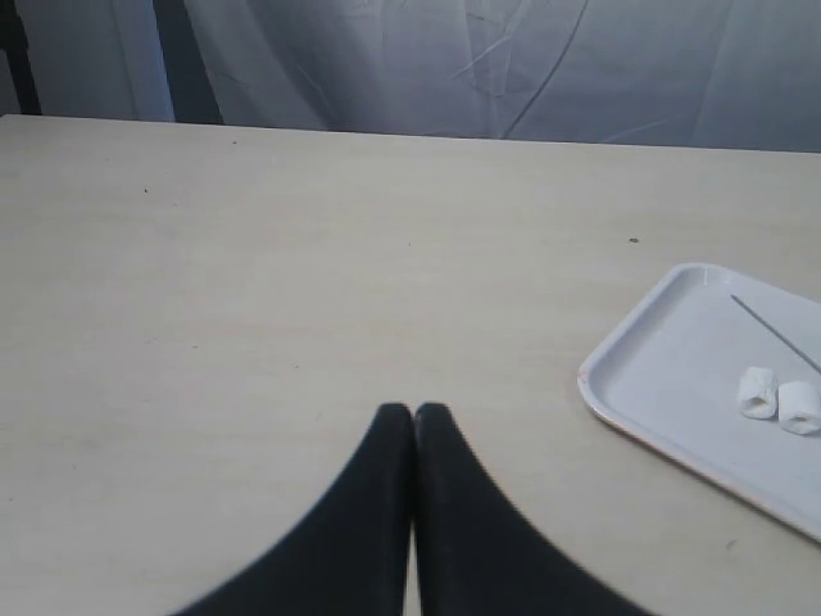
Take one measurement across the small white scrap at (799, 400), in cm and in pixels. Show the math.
Real size: about 3.0 cm
Edges: (799, 381), (799, 434)
Size in the image = 434 - 381 = 53 px
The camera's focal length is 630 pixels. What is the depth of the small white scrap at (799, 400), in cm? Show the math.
Depth = focal length * real size / size in the image = 630 * 3.0 / 53 = 35.7 cm
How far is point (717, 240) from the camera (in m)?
0.51
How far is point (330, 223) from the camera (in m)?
0.52
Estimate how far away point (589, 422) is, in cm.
34.7
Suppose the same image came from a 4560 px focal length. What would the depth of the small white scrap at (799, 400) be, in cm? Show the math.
Depth = focal length * real size / size in the image = 4560 * 3.0 / 53 = 258.1 cm
